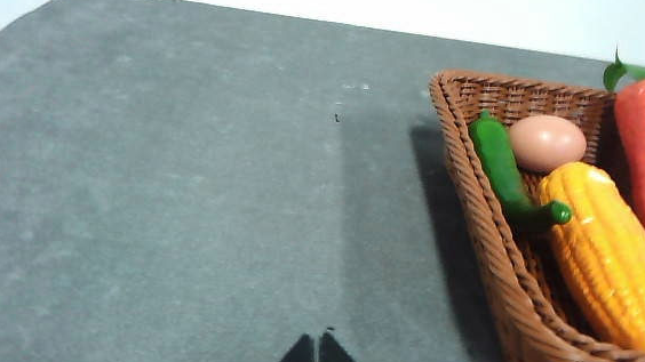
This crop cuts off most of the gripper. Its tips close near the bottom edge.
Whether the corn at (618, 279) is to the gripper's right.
yep
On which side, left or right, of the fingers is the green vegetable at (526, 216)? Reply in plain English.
In this image, the green vegetable at (526, 216) sits on the gripper's right.
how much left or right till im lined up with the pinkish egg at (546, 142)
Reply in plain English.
The side-to-side move that centers the gripper on the pinkish egg at (546, 142) is 17.2 cm right.
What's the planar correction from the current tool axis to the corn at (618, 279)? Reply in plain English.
The alignment correction needed for the corn at (618, 279) in gripper coordinates is 14.7 cm right and 4.5 cm down.
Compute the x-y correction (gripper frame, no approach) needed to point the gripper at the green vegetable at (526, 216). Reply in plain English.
Aligning the claw with the green vegetable at (526, 216) in the gripper's own frame takes 12.2 cm right and 3.2 cm down.
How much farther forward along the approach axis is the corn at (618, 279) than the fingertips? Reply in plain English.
Along the gripper's pointing direction, the corn at (618, 279) lies ahead of the fingertips by 12.7 cm.
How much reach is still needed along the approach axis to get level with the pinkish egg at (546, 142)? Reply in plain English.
The axial distance from the jaws to the pinkish egg at (546, 142) is 28.7 cm.
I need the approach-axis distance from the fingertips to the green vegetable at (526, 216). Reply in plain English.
Projected onto the approach axis, the distance from the fingertips to the green vegetable at (526, 216) comes to 18.3 cm.
